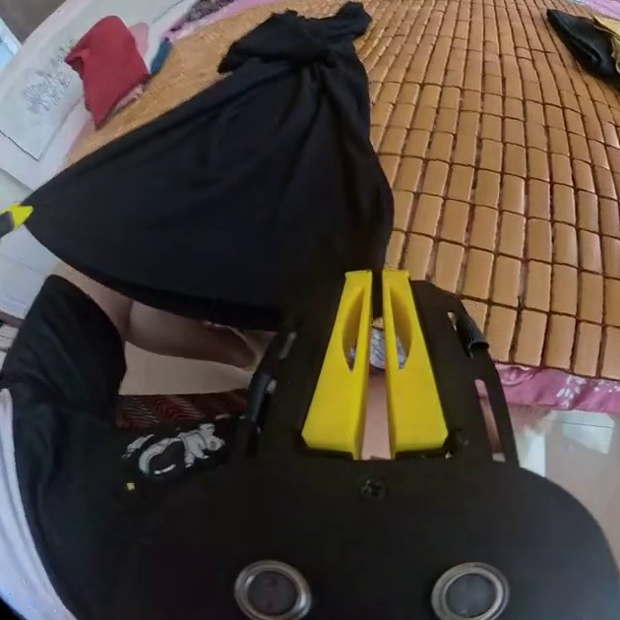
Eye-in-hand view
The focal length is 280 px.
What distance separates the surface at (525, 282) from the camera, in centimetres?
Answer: 18.6 cm
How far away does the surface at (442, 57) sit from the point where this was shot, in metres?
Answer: 0.265 m
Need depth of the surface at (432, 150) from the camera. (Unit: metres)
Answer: 0.243 m
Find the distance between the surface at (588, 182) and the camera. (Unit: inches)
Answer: 6.4 in
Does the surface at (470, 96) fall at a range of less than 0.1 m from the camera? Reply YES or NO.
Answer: NO
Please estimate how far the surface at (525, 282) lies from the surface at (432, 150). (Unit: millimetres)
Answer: 173 mm
